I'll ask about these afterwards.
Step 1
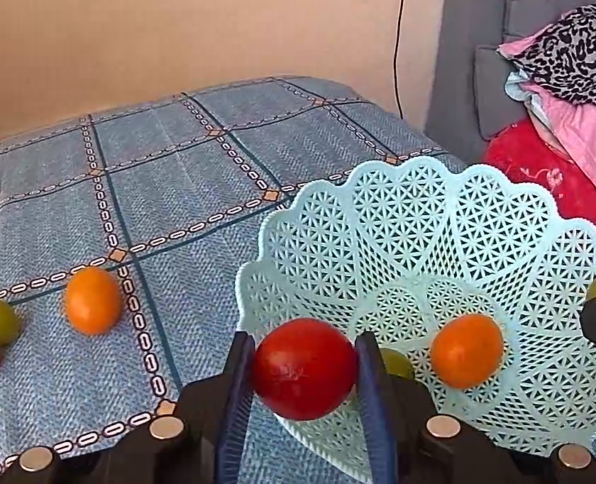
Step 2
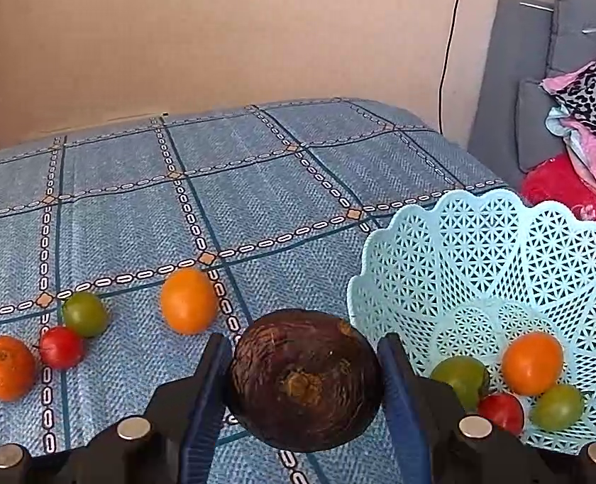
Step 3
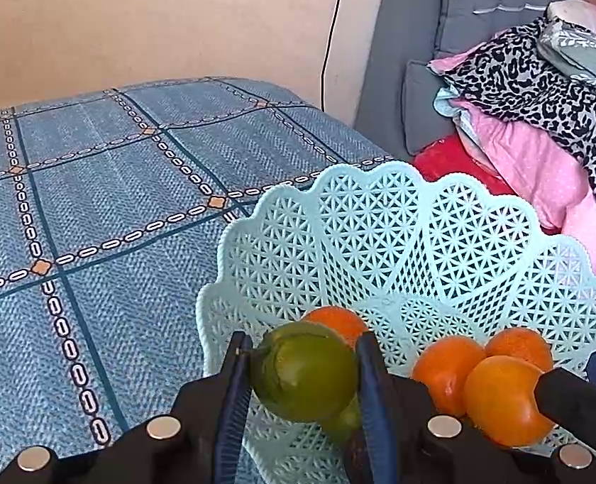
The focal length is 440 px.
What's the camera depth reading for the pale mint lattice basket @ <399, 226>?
26 centimetres
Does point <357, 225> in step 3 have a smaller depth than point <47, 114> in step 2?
yep
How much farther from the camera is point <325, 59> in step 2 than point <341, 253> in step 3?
95 centimetres
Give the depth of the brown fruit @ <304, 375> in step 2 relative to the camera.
10 centimetres
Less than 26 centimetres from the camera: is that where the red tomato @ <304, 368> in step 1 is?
yep
